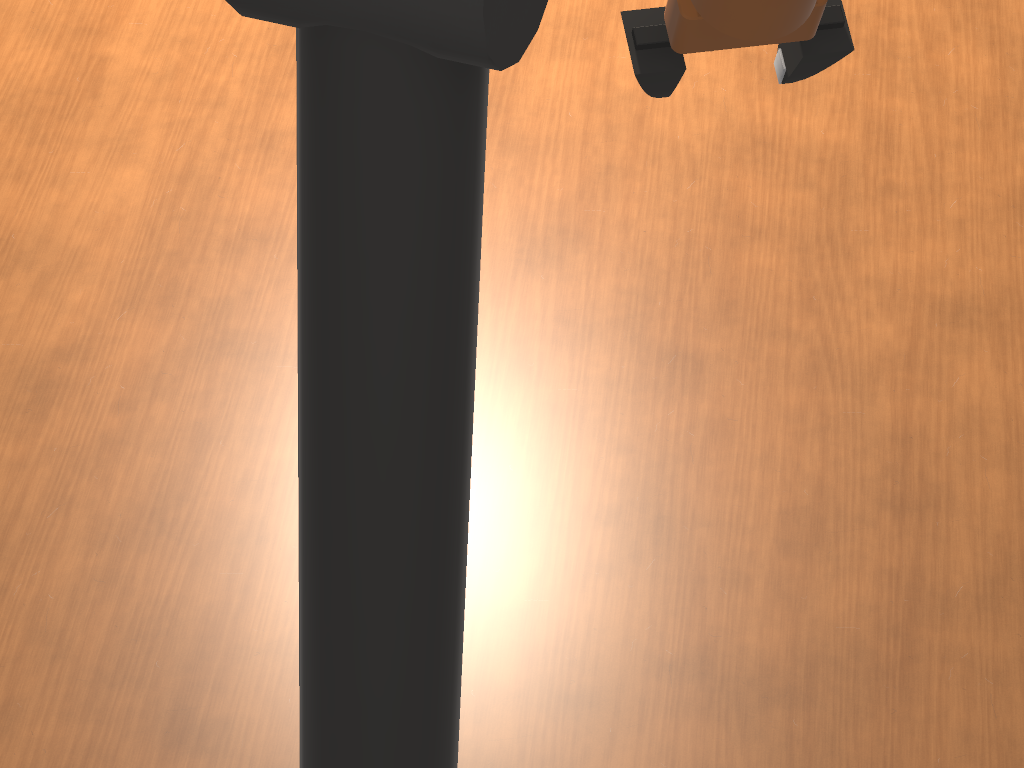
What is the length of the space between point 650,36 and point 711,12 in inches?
2.12

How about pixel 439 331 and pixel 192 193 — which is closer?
pixel 439 331

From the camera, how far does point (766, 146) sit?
1.82m

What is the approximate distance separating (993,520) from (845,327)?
0.19 meters

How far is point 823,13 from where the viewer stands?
4.207 ft

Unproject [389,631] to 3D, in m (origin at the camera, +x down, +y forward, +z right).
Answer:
(0.089, 0.913, -0.044)

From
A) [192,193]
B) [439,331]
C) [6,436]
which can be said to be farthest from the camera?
[192,193]

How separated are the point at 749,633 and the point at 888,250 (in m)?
0.37

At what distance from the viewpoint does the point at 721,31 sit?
1.23 metres

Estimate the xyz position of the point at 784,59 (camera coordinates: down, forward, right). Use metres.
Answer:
(-0.169, 1.315, 0.142)

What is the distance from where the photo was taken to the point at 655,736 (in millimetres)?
1422

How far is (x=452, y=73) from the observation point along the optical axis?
78.7 cm

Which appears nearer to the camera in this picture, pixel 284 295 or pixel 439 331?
pixel 439 331

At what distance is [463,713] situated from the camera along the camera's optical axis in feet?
4.71

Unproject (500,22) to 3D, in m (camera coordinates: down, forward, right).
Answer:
(-0.109, 0.763, -0.003)

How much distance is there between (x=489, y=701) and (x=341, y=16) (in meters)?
0.74

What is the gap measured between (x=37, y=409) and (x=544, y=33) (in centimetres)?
52.9

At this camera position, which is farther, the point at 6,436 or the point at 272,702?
the point at 6,436

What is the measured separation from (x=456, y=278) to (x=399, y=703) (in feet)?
0.60

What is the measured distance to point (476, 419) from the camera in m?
1.61

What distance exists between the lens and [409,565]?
89.7 cm

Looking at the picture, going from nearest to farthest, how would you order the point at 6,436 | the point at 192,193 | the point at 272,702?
1. the point at 272,702
2. the point at 6,436
3. the point at 192,193

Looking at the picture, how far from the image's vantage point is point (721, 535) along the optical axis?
1536mm
